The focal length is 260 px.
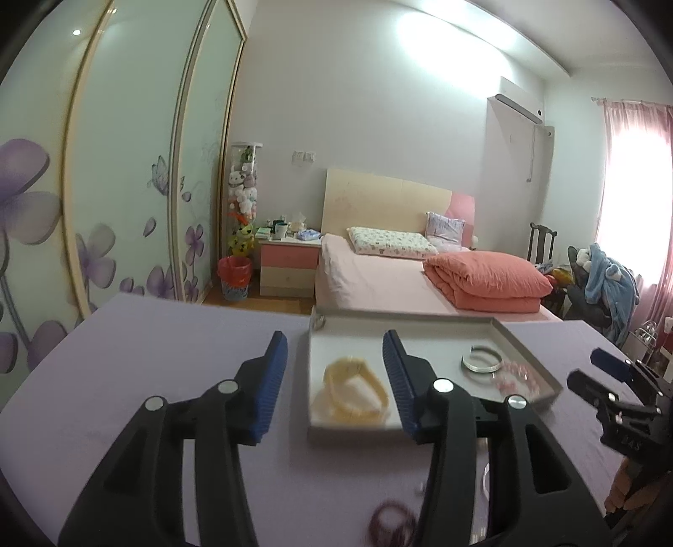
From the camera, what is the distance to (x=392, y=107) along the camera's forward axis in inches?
74.72

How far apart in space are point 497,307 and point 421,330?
3.516 ft

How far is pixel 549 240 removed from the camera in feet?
6.849

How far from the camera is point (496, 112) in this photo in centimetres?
196.0

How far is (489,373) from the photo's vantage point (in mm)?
296

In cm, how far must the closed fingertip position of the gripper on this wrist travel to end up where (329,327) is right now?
24.8

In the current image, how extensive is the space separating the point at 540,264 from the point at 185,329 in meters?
2.887

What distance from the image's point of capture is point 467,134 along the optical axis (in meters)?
2.035

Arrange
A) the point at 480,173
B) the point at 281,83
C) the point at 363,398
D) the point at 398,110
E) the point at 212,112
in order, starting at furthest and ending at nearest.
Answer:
the point at 480,173 > the point at 398,110 > the point at 281,83 > the point at 212,112 > the point at 363,398

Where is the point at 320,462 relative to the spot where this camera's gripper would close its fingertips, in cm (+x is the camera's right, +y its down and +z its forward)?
(-1.3, 12.4, 4.6)

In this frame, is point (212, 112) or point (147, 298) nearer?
point (147, 298)

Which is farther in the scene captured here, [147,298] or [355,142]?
[355,142]

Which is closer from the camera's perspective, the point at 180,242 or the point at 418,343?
the point at 418,343

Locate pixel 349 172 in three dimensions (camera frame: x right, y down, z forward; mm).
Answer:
(115, -843, 2021)

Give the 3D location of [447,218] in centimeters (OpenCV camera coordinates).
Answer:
(102.0, -50.9, 216.6)

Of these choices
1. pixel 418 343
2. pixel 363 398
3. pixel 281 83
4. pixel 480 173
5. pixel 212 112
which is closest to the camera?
pixel 363 398

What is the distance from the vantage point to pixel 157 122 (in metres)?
0.831

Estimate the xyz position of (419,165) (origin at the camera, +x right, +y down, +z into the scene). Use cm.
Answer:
(75.8, -98.1, 211.2)

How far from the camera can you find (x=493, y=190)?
7.432 feet

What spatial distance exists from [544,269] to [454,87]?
1.985 metres

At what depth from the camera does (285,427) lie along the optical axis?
0.682ft

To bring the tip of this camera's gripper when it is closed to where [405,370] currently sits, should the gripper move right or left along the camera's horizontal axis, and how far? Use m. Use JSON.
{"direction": "right", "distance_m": 0.026}

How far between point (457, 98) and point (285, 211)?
2.030m

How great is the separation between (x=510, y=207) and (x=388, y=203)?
154.2 centimetres

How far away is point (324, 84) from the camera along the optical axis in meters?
1.764

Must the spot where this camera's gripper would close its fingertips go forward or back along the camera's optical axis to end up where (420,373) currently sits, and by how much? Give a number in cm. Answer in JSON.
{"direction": "back", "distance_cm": 4.3}

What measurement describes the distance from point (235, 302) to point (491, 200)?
2.647m
